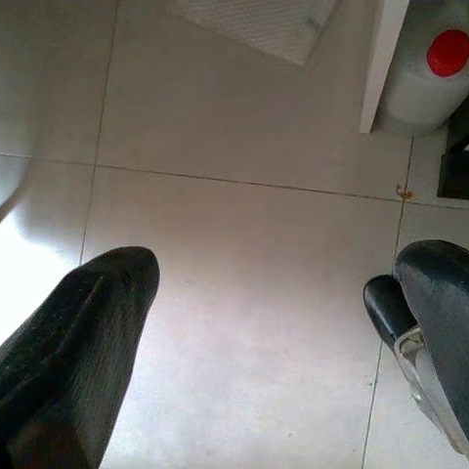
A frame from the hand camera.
Does the red cap at (447,54) stretch wider than 10 centimeters? Reply YES or NO. Answer: NO
how far away is the red cap at (447,54) from the camera in this shot
(in centimeters) Answer: Around 40.3 centimeters
